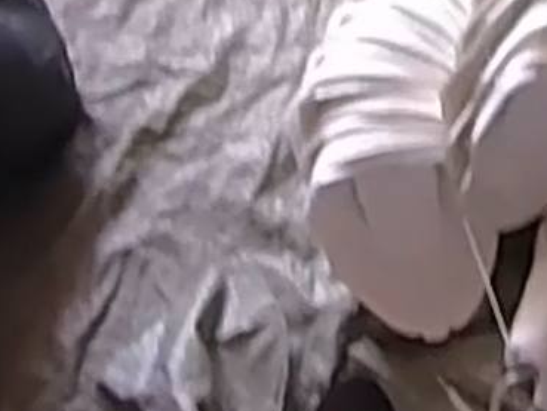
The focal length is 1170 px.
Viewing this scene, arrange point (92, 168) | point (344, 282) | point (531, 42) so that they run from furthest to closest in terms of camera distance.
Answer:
1. point (92, 168)
2. point (344, 282)
3. point (531, 42)

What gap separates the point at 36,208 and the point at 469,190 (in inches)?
18.13

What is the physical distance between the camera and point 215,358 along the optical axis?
1170 mm

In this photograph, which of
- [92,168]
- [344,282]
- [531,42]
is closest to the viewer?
[531,42]

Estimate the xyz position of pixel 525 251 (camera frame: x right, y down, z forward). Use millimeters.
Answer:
(249, 46, 1142)

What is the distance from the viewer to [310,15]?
1.43m

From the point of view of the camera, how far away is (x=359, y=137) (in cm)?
115.1

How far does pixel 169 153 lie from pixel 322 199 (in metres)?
0.24

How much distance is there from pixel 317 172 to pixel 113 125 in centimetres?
30.4

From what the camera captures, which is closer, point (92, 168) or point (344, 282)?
point (344, 282)

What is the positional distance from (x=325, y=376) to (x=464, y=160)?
0.838ft

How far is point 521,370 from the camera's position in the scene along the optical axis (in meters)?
1.04

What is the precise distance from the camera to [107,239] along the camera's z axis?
4.138 feet

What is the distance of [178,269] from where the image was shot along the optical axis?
4.051ft

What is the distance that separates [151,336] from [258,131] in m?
0.28

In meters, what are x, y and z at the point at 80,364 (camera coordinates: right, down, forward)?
(-0.187, 0.156, 1.179)

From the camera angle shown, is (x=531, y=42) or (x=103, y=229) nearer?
(x=531, y=42)

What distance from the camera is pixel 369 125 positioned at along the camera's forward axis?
1.15 m

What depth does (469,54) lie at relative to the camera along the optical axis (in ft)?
3.59

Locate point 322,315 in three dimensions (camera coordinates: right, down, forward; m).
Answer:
(0.049, 0.110, 1.180)

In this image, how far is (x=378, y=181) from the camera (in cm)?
116.6

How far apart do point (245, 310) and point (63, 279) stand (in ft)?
0.64
